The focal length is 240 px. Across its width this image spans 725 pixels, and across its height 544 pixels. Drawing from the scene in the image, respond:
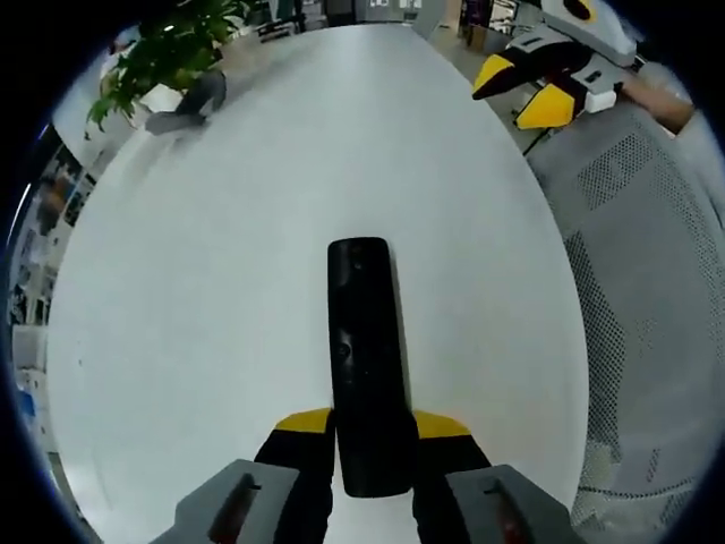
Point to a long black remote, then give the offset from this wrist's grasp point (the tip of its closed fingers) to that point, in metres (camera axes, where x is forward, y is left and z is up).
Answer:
[364,351], offset (-0.012, 0.003, 0.022)

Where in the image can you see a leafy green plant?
(170,51)

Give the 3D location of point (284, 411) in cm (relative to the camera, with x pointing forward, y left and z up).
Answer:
(12.5, 5.5, -7.3)

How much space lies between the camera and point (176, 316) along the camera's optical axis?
146mm

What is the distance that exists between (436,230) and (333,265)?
0.259 ft

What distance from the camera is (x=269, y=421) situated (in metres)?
0.123

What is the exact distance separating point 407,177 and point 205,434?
0.830 feet

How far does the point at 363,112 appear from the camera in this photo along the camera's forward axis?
0.216 m

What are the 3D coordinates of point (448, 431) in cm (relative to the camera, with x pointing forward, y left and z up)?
(8.2, -3.0, -5.6)

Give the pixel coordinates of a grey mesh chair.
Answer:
(646, 295)

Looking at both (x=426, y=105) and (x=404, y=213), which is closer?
(x=404, y=213)

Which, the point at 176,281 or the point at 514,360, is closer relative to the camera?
the point at 514,360

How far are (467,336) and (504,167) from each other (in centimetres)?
17.0

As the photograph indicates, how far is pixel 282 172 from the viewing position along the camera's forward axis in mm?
186

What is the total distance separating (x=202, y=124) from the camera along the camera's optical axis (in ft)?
0.829

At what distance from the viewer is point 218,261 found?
159 millimetres

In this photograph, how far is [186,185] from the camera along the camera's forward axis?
0.643 ft

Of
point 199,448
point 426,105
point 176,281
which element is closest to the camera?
point 199,448

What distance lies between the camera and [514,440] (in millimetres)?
113

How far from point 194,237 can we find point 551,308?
30.1 cm

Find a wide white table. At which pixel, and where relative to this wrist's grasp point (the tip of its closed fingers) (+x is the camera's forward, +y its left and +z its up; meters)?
[227,283], offset (0.029, 0.107, 0.057)
